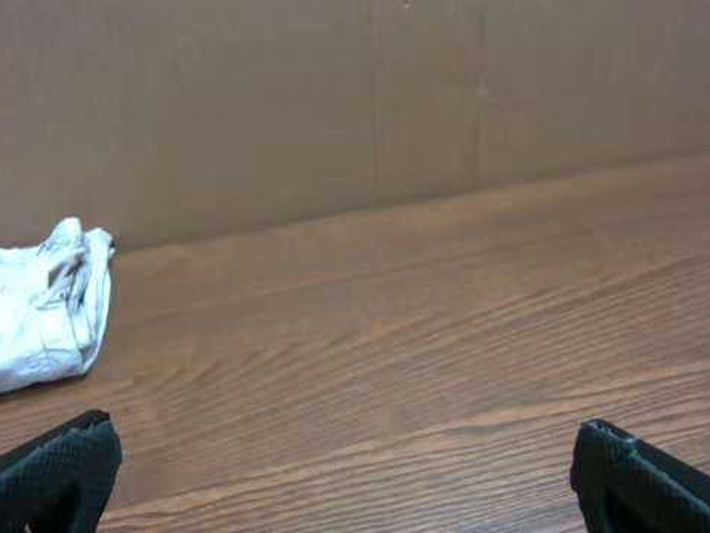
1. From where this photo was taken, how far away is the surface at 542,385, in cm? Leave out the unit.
34.0
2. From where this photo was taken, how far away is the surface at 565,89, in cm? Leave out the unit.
64.1
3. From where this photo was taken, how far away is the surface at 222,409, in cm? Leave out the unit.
34.2
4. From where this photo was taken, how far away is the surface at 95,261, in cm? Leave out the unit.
49.7
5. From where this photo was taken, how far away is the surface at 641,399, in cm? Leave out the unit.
32.2
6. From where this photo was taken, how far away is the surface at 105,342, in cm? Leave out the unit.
42.2
